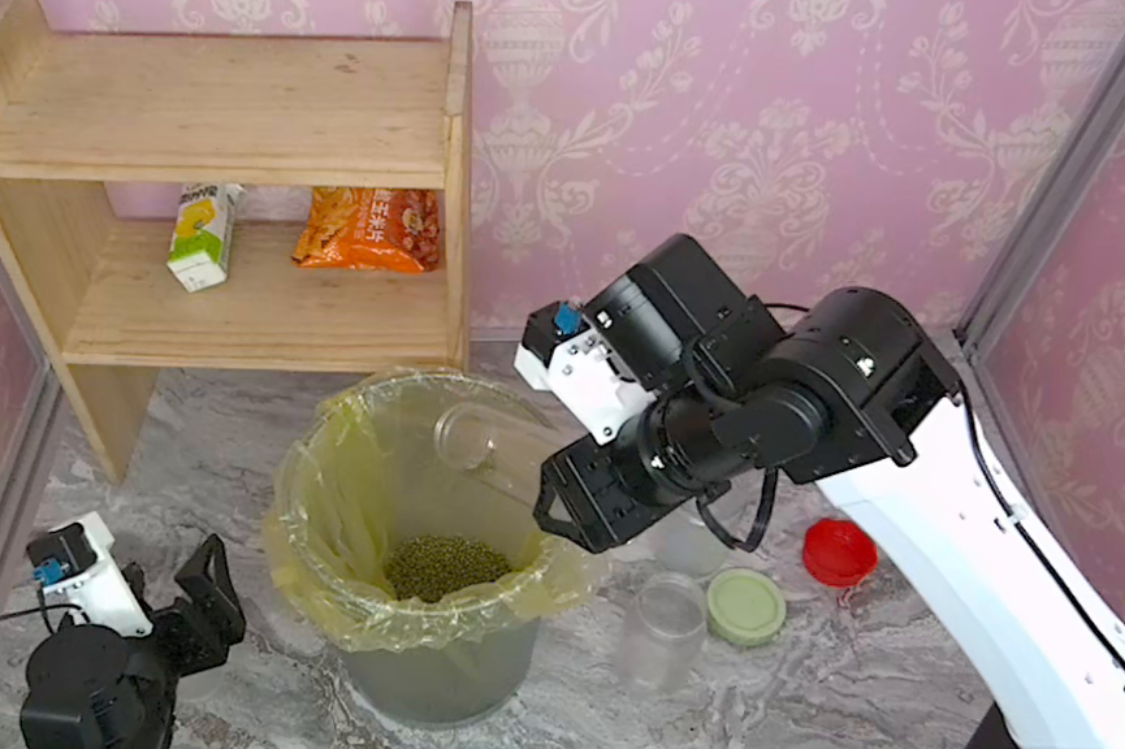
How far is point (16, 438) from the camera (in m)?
1.190
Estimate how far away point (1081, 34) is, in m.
0.946
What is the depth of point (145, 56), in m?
0.862
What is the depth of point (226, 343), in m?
0.930
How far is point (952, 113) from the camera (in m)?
1.021
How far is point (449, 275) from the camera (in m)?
0.823
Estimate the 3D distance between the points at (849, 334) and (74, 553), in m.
0.486
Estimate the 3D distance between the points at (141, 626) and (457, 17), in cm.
53.9
